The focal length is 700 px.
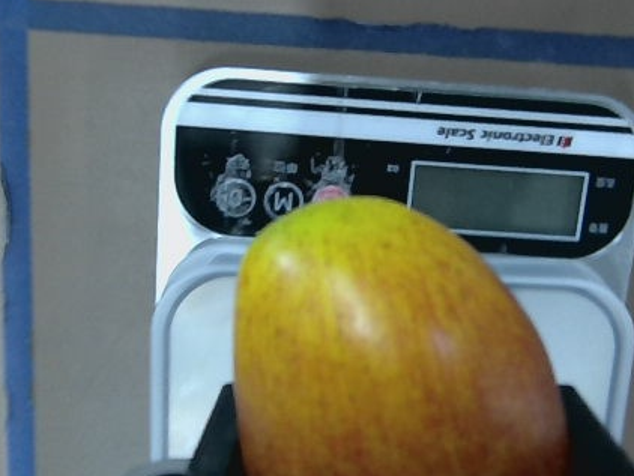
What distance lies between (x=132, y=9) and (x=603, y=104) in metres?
0.146

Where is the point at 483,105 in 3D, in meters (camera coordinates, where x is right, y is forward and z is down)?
(0.049, 0.205, -0.039)

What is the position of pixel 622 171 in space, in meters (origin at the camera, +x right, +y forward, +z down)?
(0.094, 0.212, -0.020)

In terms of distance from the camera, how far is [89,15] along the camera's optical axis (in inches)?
8.33

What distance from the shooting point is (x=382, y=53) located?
0.713ft

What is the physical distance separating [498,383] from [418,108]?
0.347 ft

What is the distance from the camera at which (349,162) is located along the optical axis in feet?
0.679

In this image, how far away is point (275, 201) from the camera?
20.9 cm

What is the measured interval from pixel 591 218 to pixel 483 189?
3.6 cm

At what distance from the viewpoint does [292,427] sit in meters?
0.119

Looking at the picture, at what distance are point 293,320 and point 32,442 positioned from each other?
0.546 ft

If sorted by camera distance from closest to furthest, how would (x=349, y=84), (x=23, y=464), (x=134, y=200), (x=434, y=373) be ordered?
1. (x=434, y=373)
2. (x=349, y=84)
3. (x=134, y=200)
4. (x=23, y=464)

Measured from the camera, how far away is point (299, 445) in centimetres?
11.8

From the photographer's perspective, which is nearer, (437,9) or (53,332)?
(437,9)

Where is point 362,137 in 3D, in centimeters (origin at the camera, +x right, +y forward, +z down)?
(1.4, 20.5, -3.0)

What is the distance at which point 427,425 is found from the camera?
11.4 cm

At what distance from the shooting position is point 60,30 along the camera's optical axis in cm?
21.2

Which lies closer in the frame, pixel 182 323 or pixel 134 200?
pixel 182 323

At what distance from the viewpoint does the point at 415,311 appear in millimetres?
120

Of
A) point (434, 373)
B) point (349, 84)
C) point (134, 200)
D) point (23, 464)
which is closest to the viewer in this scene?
point (434, 373)

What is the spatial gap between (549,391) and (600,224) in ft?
0.348

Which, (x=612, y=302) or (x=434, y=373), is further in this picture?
(x=612, y=302)

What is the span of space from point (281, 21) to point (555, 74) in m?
0.090
